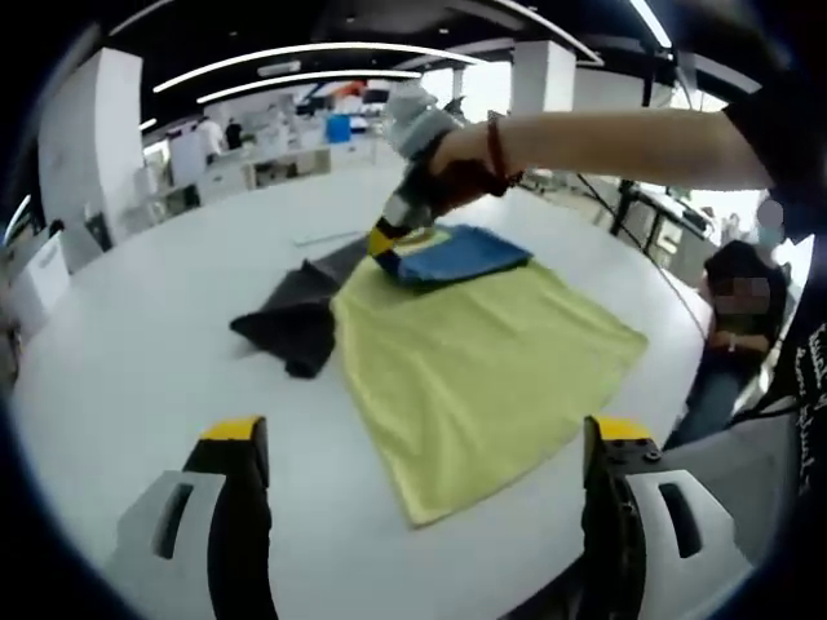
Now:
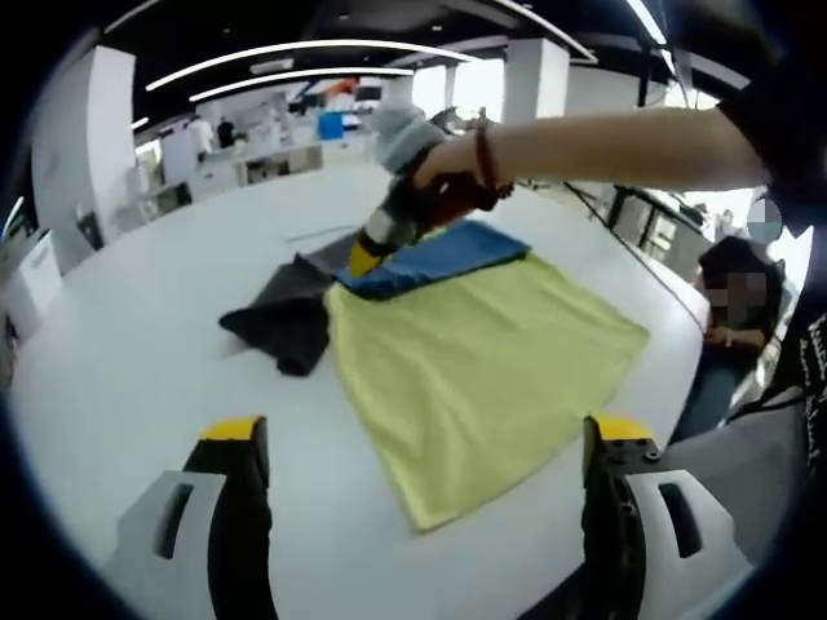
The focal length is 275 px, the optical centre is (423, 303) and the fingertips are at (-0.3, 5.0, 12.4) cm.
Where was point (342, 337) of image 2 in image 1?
[348, 341]
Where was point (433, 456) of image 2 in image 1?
[430, 455]
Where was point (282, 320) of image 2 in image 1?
[290, 325]
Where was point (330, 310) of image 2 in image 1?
[336, 315]
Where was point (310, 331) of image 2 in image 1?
[317, 335]
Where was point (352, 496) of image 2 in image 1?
[353, 493]
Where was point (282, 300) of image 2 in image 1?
[290, 305]
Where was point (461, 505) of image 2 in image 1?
[455, 502]
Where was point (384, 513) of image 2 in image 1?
[383, 511]
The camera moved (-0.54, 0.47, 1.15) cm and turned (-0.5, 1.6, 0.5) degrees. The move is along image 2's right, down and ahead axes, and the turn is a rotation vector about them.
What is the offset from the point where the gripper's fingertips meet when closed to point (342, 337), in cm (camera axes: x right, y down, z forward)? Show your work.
Same point in image 1: (348, 341)
Lens distortion: small
With the camera's turn undone = (348, 341) rotated by (0.5, -1.6, -0.5) degrees = (340, 340)
Disparity in y = 340 - 337 = 3 px, too small to triangulate
Depth: about 25.9 cm
Right of the camera: about -7.9 cm
Down from the camera: about 3.3 cm
From the fingertips = (right, down, depth) - fingertips = (-7.9, 3.3, 25.9) - (-0.3, 5.0, 12.4) = (-7.6, -1.7, 13.5) cm
Would the fingertips close on that exact spot? no
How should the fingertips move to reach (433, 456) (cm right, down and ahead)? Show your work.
Same point in image 1: (430, 455)
Lens distortion: too large to triangulate
Depth: about 18.0 cm
Right of the camera: about 0.7 cm
Down from the camera: about 11.3 cm
From the fingertips = (right, down, depth) - fingertips = (0.7, 11.3, 18.0) - (-0.3, 5.0, 12.4) = (1.0, 6.3, 5.6) cm
Would the fingertips close on that exact spot? no
